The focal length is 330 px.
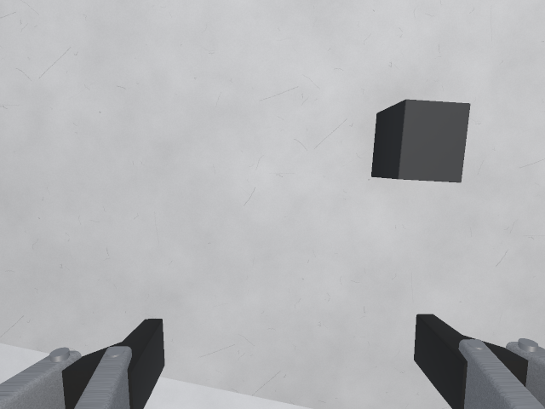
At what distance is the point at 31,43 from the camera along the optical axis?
22.8cm

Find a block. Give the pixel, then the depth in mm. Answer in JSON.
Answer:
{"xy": [421, 141], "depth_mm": 193}

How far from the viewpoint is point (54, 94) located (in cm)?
23.2

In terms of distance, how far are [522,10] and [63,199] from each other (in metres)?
0.356

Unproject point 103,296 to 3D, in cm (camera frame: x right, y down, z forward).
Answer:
(-12.7, 6.9, 24.9)

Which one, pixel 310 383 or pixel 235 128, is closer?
pixel 235 128

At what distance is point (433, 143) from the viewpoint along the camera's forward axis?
0.635 ft

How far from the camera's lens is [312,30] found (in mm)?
232

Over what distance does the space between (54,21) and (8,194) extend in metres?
0.126

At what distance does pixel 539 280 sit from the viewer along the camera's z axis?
0.845 ft

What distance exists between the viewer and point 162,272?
24.8cm

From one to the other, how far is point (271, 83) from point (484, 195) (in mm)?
179

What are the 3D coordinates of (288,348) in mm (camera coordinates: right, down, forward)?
(12, 112, 258)

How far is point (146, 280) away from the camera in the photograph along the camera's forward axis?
0.249 m

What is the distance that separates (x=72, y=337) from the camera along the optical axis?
25.2 cm

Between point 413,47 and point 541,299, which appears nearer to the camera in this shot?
point 413,47

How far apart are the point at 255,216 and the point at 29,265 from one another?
0.563 ft
